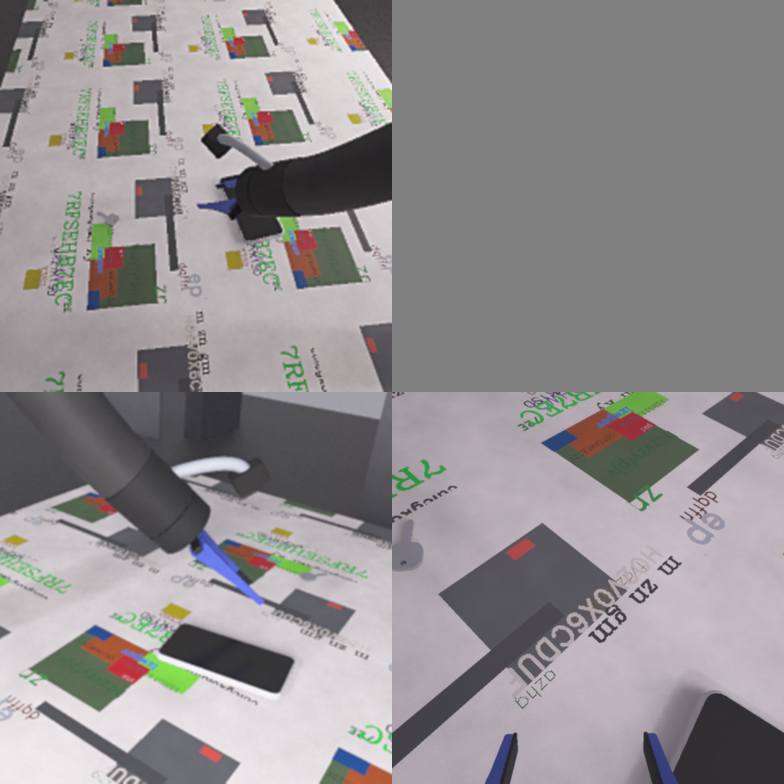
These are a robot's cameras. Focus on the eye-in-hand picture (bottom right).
Query: How far is pixel (678,574) away from the key @ (405,551)? Report lengths in meters.
Result: Approximately 0.193 metres
Query: i need the depth for the key @ (405,551)
Report lengths in meters.
Result: Approximately 0.219 metres
Query: How far away does pixel (517,392) sit from the point where this was shot? Report lengths in meters.
Result: Approximately 0.344 metres
Query: Pixel (678,574) — depth? Report lengths in meters.
Result: Approximately 0.234 metres
Query: What is the direct line distance between pixel (739,541) and pixel (482,759)? Report lengths in meters.
Result: Approximately 0.231 metres
Query: does the camera sit more than 0.4 metres from pixel (668,533)
Result: No
